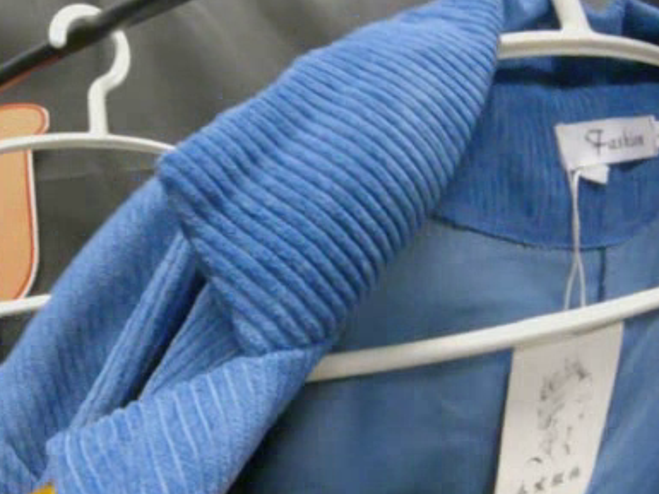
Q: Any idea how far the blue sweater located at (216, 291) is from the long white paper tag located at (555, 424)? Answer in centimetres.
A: Roughly 12.9 centimeters.
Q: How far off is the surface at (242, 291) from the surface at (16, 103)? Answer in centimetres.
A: I'd say 58.2 centimeters.
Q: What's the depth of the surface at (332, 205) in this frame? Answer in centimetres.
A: Roughly 11.1 centimeters.
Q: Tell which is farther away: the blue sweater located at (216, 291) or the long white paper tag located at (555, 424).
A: The long white paper tag is farther.
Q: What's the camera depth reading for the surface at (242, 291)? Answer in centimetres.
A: I'd say 10.9 centimeters.
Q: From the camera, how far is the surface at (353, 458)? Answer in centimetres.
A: Its depth is about 15.1 centimeters.
